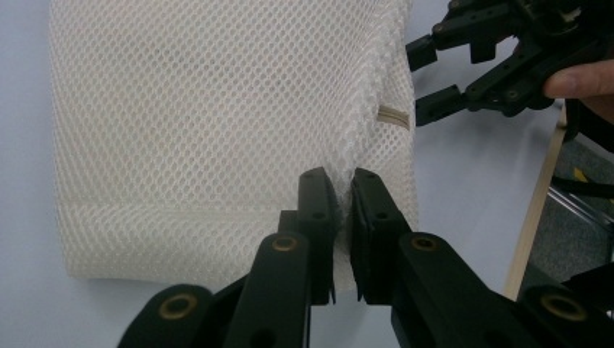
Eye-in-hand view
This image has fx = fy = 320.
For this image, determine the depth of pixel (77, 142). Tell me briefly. The depth is 13.3 cm.
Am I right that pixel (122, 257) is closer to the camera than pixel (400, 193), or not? Yes.
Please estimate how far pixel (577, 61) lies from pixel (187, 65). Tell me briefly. Approximately 23.4 cm.
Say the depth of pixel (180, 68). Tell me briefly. Its depth is about 15.1 cm.
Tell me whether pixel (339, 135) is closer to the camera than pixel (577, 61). Yes.
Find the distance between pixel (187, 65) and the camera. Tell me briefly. 15.2 cm or so.
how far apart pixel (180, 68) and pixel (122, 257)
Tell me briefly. About 8.9 cm.
